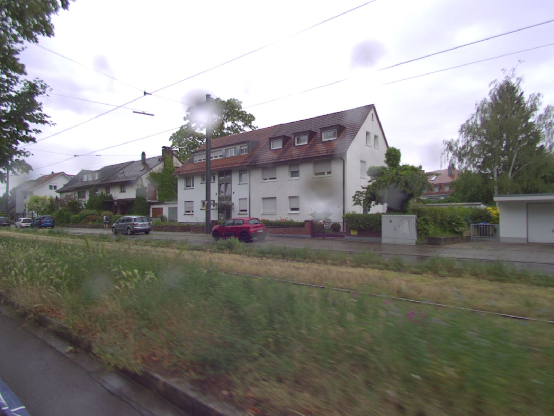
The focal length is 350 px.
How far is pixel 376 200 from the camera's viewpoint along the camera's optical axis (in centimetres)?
2189

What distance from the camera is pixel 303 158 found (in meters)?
28.6

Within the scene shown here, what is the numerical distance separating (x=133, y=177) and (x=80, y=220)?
9348 millimetres

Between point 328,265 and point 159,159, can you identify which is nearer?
point 328,265

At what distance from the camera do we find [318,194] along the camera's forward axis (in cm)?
2810

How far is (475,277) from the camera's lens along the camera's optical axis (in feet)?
29.4

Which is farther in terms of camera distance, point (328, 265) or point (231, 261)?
point (231, 261)

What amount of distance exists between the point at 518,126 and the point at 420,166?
62.8 ft

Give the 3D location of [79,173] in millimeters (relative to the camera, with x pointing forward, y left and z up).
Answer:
(69267, 40587, 6792)

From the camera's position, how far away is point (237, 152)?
35.4 m

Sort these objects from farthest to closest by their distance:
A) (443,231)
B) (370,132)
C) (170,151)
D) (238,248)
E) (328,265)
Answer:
(170,151), (370,132), (443,231), (238,248), (328,265)

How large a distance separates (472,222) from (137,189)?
127ft

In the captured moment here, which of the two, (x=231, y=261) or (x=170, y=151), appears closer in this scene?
(x=231, y=261)

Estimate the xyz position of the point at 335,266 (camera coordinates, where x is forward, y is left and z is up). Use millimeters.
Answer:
(11049, -1851, -1797)

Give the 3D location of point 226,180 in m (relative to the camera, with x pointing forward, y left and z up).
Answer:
(35.07, 5.12, 2.74)

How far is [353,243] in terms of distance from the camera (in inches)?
798

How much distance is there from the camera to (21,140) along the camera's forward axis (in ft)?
34.5

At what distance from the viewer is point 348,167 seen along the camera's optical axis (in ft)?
87.9

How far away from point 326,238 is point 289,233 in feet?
9.04

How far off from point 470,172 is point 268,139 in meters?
21.2

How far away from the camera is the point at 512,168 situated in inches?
1319

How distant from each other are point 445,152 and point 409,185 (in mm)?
22968

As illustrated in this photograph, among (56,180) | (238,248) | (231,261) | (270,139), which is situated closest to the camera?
(231,261)
